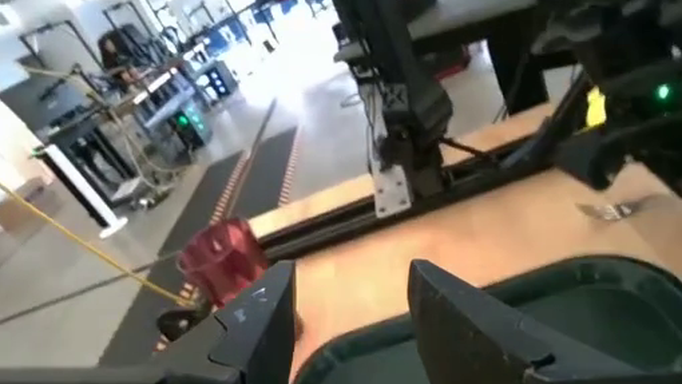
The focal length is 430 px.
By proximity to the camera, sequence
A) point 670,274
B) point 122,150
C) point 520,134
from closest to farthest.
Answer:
point 670,274
point 520,134
point 122,150

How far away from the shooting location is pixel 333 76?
4784 mm

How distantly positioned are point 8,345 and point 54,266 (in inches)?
41.34

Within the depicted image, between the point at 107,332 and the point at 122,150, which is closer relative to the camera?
the point at 107,332

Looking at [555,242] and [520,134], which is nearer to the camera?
[555,242]

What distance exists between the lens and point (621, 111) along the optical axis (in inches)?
14.83

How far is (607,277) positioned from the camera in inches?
16.05

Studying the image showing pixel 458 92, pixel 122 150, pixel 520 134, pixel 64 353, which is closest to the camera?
pixel 520 134

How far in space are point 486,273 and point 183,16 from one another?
541.5cm

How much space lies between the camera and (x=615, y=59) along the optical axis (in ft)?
1.143

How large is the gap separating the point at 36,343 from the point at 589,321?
325.9 cm

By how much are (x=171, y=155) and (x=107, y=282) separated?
1.930m

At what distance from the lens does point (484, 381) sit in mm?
70

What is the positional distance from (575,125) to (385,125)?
0.244 m

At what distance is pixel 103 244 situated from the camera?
3.579m

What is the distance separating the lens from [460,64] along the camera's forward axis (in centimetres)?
351.0

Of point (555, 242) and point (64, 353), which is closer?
point (555, 242)

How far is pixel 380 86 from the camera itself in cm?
55.2

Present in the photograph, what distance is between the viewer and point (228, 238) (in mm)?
484

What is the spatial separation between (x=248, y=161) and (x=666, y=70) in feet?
11.654

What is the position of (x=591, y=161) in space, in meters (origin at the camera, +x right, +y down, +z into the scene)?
(0.221, -0.027, 0.397)

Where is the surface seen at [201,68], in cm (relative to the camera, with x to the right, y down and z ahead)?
(-171.9, -150.3, 525.6)

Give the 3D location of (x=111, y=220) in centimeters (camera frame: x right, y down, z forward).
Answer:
(-212.9, 25.9, 386.0)
